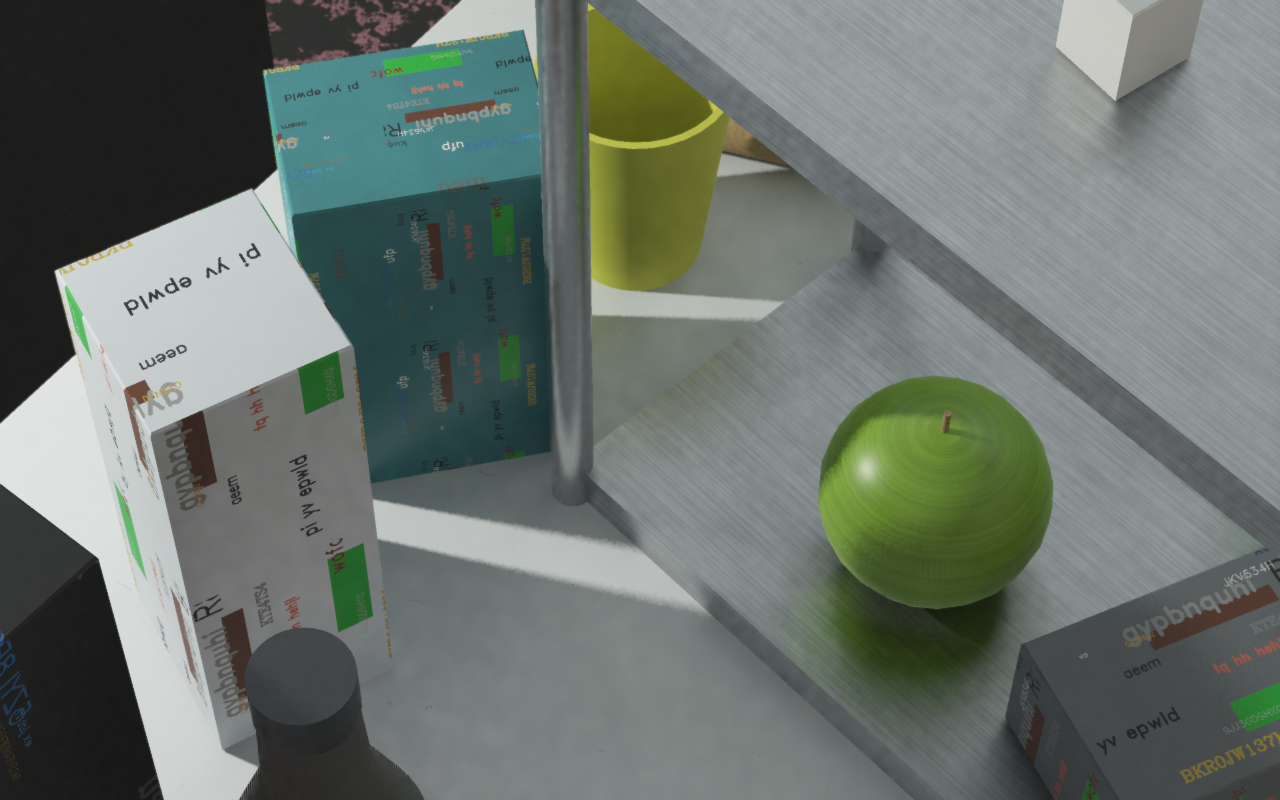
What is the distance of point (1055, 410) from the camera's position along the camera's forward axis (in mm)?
1088

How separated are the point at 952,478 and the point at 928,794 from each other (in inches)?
4.38

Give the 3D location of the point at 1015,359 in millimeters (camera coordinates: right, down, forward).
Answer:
(142, -15, 1102)

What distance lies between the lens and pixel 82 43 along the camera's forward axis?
1.553 metres

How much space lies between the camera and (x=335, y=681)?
773 millimetres

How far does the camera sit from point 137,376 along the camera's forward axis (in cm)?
87.7

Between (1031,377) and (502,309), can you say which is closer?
(502,309)

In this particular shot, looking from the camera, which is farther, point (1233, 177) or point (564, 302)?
point (564, 302)

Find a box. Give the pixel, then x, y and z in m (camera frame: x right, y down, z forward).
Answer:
(230, 447), at (-0.125, 0.015, 0.890)

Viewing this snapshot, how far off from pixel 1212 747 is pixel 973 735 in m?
0.093

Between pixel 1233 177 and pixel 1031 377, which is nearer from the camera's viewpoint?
pixel 1233 177

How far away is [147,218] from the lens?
66.80 inches

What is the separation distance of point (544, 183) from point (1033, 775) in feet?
0.874

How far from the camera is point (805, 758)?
1022 mm

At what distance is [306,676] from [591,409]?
285mm

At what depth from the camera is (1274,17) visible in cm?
83.6

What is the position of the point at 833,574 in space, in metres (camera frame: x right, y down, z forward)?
(0.070, 0.063, 1.045)

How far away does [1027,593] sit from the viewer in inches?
40.99
